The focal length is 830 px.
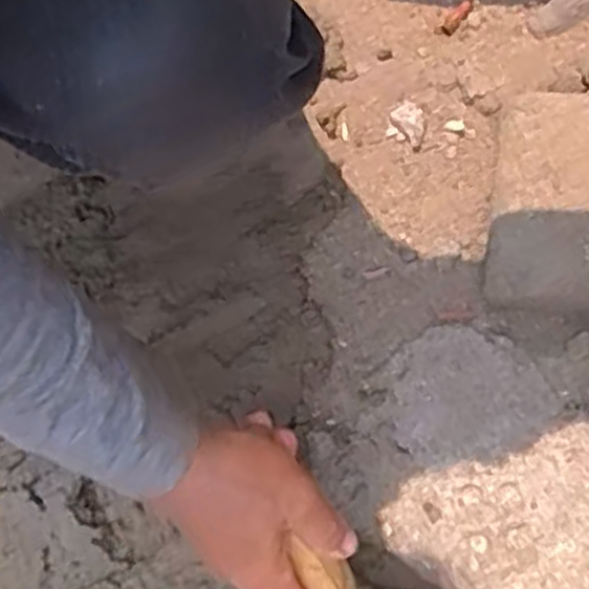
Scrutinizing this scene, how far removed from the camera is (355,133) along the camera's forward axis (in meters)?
0.65

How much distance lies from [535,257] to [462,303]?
0.251 ft

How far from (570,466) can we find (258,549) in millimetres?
243

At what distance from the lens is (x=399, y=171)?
646 mm

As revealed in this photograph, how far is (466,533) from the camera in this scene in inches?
23.30

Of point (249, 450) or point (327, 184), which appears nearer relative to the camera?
point (249, 450)

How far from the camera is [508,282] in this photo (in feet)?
1.87

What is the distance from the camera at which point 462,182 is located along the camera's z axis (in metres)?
0.63

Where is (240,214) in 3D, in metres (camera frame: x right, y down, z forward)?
(-0.040, -0.064, 0.647)

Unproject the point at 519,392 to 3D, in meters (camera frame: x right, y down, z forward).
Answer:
(0.161, 0.069, 0.590)

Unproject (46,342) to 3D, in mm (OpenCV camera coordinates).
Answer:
(-107, 19, 386)

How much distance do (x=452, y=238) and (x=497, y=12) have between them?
0.20 m

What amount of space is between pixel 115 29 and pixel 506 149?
1.099ft

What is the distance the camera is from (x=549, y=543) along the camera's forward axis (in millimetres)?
584

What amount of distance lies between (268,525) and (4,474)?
230 mm

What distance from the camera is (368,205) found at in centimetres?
64.5

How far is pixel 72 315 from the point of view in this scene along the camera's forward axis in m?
0.40

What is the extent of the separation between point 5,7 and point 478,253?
1.264 ft

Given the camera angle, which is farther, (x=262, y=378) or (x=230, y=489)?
(x=262, y=378)

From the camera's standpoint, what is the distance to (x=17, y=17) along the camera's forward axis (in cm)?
33.1
